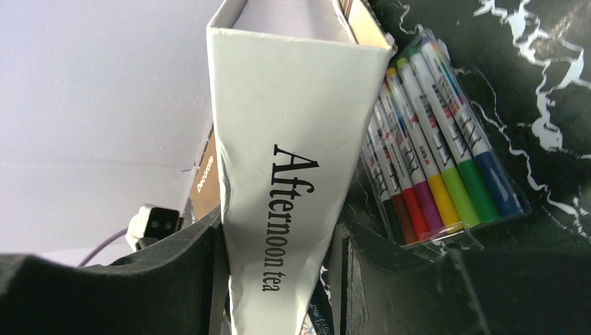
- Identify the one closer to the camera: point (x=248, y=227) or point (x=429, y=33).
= point (x=248, y=227)
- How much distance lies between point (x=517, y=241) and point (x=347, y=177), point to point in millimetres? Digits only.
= 162
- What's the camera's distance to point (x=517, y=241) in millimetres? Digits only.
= 188
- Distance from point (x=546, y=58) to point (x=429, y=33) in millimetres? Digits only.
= 78
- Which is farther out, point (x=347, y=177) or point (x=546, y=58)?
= point (x=546, y=58)
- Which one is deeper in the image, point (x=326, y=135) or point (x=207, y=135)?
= point (x=207, y=135)
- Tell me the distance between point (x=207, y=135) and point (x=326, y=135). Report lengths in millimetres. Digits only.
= 719
